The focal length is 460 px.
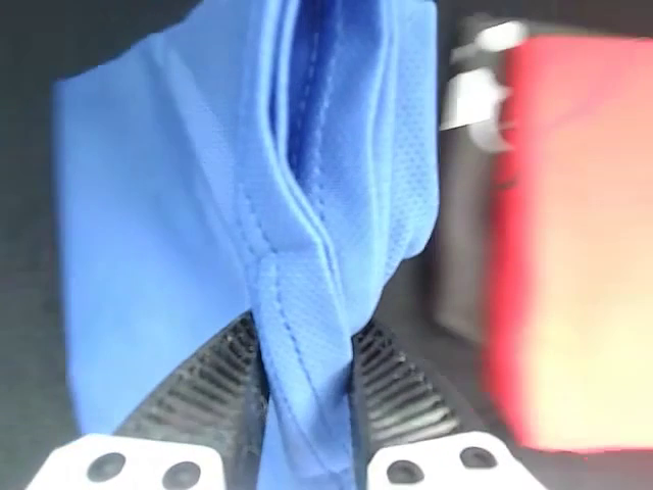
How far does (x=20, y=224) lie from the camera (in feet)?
0.711

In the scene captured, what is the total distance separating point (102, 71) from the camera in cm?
19.7

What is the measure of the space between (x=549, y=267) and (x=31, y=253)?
0.729 feet

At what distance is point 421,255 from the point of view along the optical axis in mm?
204

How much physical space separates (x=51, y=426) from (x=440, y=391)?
0.692ft

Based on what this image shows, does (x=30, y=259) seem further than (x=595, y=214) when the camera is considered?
Yes

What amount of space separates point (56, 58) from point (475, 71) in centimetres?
18.5

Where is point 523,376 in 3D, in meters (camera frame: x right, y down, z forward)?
(0.074, 0.050, 0.169)

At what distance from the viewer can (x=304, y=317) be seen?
10.5cm

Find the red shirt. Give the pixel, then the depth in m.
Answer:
(571,235), 0.162 m

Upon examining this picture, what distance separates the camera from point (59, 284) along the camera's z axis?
0.698 feet

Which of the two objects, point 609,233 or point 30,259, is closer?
point 609,233

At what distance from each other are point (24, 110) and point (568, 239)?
0.236 m

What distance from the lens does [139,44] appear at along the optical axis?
19.8 centimetres

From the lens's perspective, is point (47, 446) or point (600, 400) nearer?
point (600, 400)

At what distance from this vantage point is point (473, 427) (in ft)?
0.278

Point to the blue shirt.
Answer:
(184, 204)

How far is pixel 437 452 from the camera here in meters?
0.077

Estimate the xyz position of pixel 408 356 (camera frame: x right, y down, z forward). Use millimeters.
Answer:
(19, 26, 104)
